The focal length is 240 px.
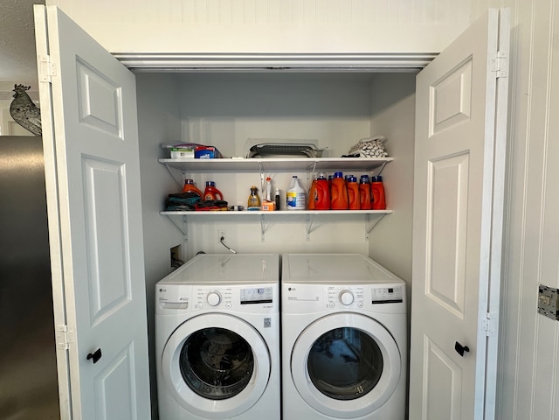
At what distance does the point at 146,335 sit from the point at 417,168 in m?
1.65

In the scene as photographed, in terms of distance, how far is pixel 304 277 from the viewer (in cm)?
151

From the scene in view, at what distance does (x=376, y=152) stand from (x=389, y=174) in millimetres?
206

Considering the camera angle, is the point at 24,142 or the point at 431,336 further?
the point at 24,142

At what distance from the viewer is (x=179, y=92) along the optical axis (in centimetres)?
211

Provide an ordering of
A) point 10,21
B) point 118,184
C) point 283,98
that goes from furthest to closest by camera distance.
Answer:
point 283,98, point 10,21, point 118,184

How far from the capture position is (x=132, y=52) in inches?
42.0

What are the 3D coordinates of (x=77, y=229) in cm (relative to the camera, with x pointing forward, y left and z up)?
(80, 68, -7)

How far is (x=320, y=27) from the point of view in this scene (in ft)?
3.50

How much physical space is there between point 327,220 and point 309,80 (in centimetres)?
128

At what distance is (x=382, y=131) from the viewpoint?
6.34 ft

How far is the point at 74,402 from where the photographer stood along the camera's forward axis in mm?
805

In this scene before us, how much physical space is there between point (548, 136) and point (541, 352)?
720 mm

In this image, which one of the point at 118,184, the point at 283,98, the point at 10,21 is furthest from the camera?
the point at 283,98

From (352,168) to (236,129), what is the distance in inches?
43.5

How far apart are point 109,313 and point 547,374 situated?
1.59m

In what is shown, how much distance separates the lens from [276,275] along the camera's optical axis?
5.06ft

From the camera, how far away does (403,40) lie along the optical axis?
3.51 ft

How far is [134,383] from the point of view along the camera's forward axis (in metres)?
1.13

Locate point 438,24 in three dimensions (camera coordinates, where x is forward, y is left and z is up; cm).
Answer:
(106, -71, 83)

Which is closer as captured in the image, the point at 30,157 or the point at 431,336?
the point at 431,336

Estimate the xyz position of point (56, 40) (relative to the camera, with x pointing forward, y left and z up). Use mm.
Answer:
(729, 689, 522)

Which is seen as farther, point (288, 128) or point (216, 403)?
point (288, 128)
